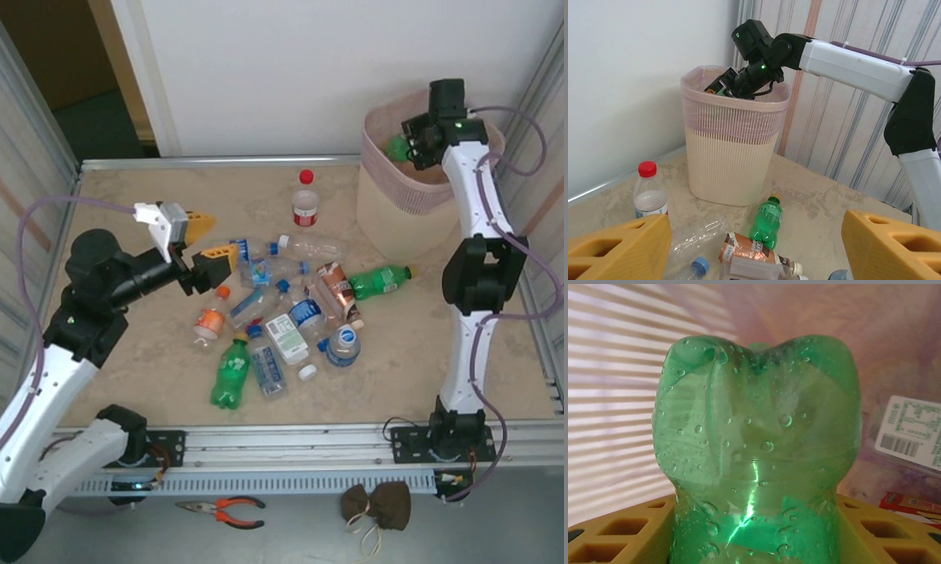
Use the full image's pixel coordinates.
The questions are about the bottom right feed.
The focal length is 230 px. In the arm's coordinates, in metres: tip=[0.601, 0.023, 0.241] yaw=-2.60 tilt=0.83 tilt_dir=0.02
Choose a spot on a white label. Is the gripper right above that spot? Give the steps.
White label: at (909, 432)
Spot straight below the gripper: (881, 447)
Gap right in the image: about 0.022 m
Gap up in the image: about 0.015 m
Image right, in the arm's axes = (cos(yaw), sin(yaw)) = (cos(-2.60), sin(-2.60)) = (-0.857, -0.516)
Image up, in the arm's axes = (-sin(yaw), cos(yaw)) = (0.516, -0.857)
Move = gap right * image right + gap up * image up = 0.022 * (-0.857, -0.516) + 0.015 * (0.516, -0.857) = (-0.011, -0.024) m
Target = tip + move = (0.601, 0.023) + (-0.011, -0.024) = (0.590, -0.001) m
Length of the move = sqrt((-0.011)^2 + (-0.024)^2) = 0.026 m
Lined up (within 0.02 m)? 0.026 >= 0.02, so no
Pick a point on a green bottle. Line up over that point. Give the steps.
Green bottle: at (757, 453)
Spot straight below the gripper: (881, 447)
Gap right in the image: about 0.018 m (measured parallel to the ground, though from here the point appears left of the landing spot)
Gap up in the image: about 0.028 m (measured parallel to the ground, though from here the point appears below the landing spot)
Image right, in the arm's axes = (cos(yaw), sin(yaw)) = (cos(-2.60), sin(-2.60)) = (-0.857, -0.516)
Image up, in the arm's axes = (-sin(yaw), cos(yaw)) = (0.516, -0.857)
Move = gap right * image right + gap up * image up = 0.018 * (-0.857, -0.516) + 0.028 * (0.516, -0.857) = (-0.001, -0.033) m
Target = tip + move = (0.601, 0.023) + (-0.001, -0.033) = (0.600, -0.010) m
Length of the move = sqrt((-0.001)^2 + (-0.033)^2) = 0.033 m
Lined up before moving (within 0.02 m)? 0.033 >= 0.02, so no
